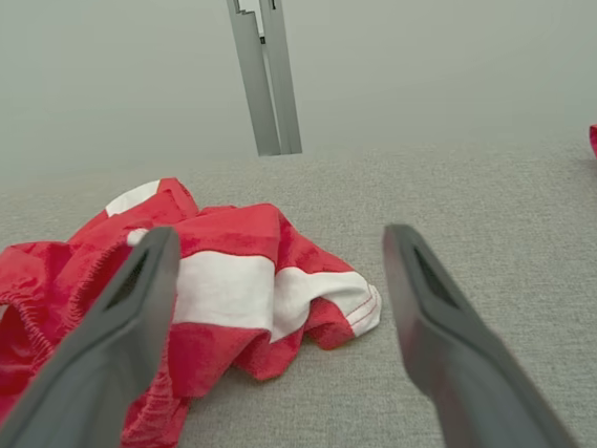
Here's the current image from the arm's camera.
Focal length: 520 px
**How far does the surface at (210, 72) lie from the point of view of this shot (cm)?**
80.1 centimeters from the camera.

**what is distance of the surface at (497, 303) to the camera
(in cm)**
I'd say 28.7 centimeters.

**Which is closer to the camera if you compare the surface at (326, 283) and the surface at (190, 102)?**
The surface at (326, 283), I think.

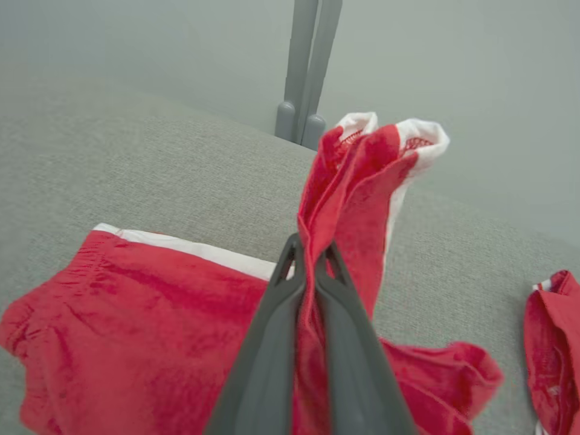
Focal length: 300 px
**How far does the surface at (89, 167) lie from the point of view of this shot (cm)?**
27.7 centimeters from the camera.

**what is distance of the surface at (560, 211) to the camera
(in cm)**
I'd say 57.3 centimeters.

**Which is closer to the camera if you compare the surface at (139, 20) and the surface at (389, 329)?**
The surface at (389, 329), I think.

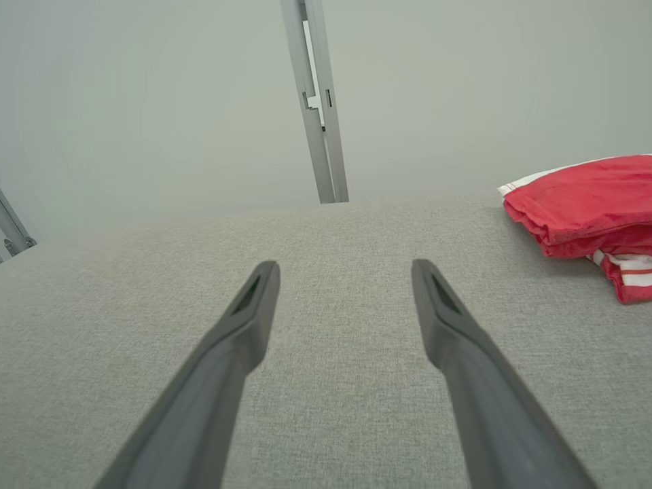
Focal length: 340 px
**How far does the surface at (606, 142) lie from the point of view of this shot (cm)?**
66.2 centimeters from the camera.

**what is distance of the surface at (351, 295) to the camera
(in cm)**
I'd say 29.9 centimeters.

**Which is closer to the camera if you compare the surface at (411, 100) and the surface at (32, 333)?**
The surface at (32, 333), I think.

